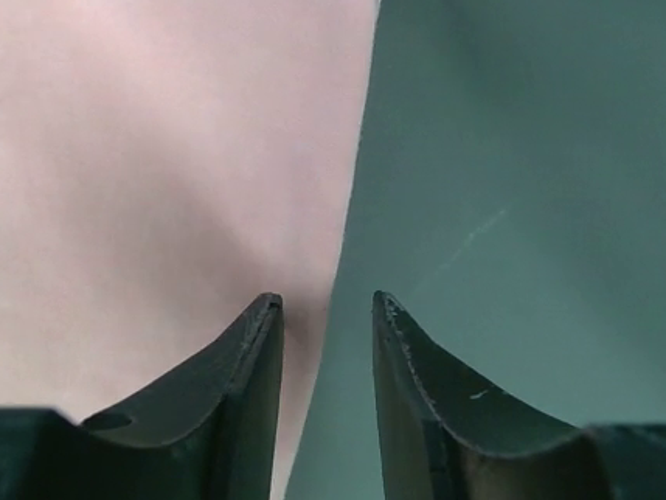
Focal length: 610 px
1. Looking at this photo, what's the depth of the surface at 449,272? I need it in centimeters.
Approx. 18.8 centimeters
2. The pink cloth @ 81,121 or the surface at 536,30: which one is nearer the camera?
The pink cloth @ 81,121
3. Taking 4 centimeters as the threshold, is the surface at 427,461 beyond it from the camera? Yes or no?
Yes
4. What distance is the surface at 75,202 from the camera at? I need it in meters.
Approx. 0.148 meters
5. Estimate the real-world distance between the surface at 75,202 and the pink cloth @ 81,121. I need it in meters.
Approx. 0.020 meters
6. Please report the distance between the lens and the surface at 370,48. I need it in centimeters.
Approx. 17.2 centimeters
